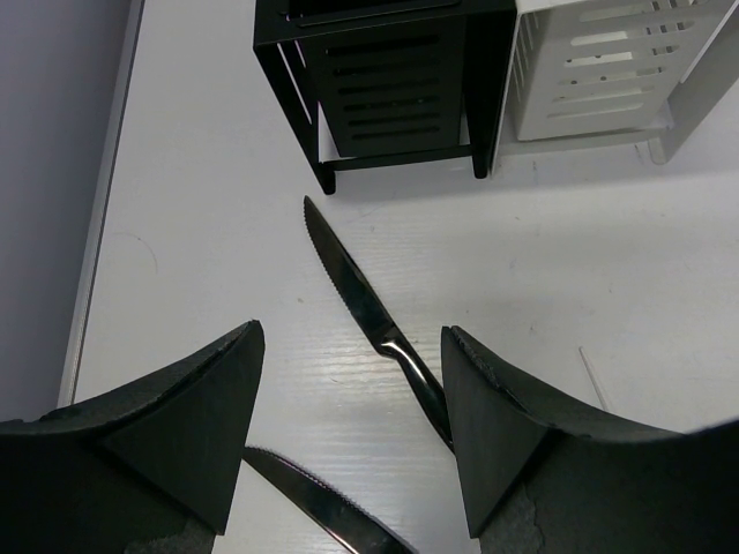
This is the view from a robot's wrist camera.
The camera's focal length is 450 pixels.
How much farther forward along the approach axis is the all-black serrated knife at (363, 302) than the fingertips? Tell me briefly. 8.5 cm.
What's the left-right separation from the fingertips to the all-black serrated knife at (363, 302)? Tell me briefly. Looks like 0.2 cm to the right.
